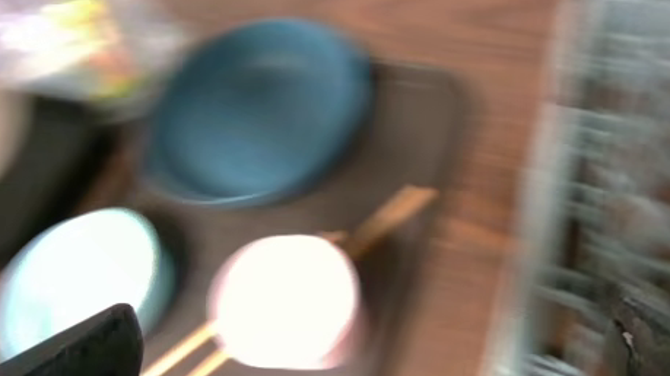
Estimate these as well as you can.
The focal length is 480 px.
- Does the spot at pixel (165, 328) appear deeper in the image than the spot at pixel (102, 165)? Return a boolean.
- false
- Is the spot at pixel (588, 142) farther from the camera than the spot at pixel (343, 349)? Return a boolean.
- true
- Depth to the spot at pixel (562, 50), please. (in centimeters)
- approx. 41.4 cm
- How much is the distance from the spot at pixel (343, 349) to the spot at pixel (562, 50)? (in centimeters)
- approx. 32.5 cm
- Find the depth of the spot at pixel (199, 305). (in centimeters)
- approx. 38.9 cm
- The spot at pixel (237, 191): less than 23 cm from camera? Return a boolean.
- false
